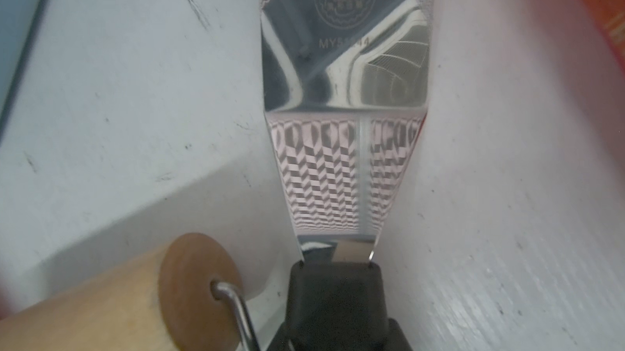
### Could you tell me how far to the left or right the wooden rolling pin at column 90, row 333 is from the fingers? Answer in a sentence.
The horizontal offset in the image from the tool tip to the wooden rolling pin at column 90, row 333 is 7.3 centimeters to the left.

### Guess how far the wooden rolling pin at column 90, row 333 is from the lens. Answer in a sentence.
The wooden rolling pin at column 90, row 333 has a depth from the camera of 7.9 centimeters.

